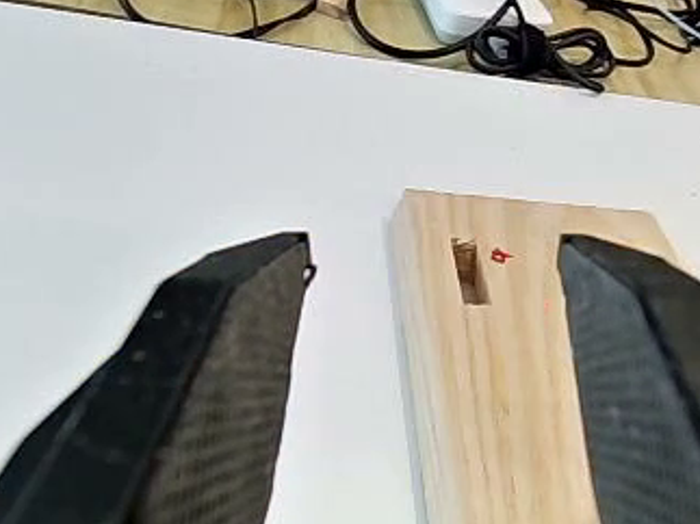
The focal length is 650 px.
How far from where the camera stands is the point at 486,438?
0.22m

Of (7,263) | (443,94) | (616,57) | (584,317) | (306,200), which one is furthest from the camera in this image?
(616,57)

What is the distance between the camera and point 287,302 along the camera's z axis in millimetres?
94

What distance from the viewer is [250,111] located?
364 mm

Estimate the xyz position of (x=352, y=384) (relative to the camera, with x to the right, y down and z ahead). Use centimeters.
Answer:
(0.1, 4.7, 25.8)

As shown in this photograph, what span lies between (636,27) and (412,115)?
0.964 ft

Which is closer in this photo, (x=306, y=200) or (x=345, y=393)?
(x=345, y=393)

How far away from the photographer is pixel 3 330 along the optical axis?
0.26 meters

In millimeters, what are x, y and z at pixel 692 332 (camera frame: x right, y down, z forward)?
(37, 8, 66)

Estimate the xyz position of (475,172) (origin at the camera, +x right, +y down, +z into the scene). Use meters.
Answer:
(0.071, -0.051, 0.362)

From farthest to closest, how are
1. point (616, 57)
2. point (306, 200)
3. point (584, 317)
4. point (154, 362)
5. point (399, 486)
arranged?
point (616, 57), point (306, 200), point (399, 486), point (584, 317), point (154, 362)

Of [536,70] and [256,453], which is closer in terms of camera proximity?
[256,453]

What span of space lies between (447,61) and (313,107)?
0.12 m

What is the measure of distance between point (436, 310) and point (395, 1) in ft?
1.06

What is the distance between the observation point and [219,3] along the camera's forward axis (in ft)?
1.46

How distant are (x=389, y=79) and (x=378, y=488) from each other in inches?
10.37

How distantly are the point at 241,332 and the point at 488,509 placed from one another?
155 millimetres

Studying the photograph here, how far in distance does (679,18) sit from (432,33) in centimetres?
27.1

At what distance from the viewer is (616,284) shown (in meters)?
0.08

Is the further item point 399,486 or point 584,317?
point 399,486

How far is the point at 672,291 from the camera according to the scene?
0.237ft

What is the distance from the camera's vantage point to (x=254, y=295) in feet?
0.27

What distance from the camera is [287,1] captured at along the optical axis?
1.516ft
